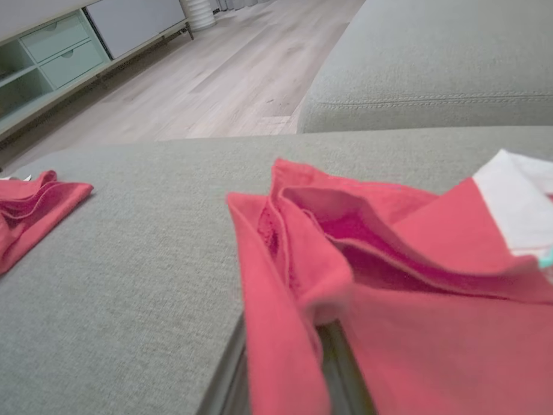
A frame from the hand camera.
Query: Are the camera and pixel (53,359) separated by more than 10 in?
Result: no
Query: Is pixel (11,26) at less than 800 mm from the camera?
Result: no
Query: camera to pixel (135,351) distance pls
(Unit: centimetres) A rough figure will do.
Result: Maybe 15 cm.
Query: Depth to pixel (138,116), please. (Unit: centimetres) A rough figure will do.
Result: I'd say 164 cm.
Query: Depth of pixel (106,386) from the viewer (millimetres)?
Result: Approximately 144 mm.
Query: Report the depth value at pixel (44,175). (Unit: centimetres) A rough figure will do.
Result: I'd say 35 cm.
